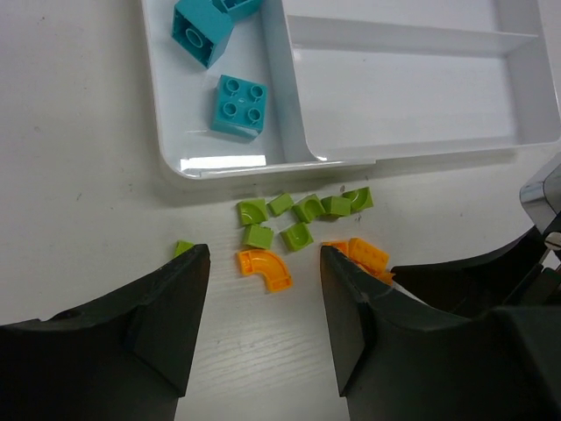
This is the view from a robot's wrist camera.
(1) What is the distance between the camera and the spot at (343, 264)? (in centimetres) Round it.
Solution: ~12 cm.
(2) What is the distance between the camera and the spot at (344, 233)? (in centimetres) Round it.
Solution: ~26 cm.
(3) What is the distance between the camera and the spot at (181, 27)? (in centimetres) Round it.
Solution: ~22 cm.
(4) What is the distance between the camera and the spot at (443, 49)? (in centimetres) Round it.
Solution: ~31 cm.
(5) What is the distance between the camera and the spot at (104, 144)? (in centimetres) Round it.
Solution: ~21 cm.
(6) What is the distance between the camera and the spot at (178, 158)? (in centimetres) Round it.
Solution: ~22 cm.
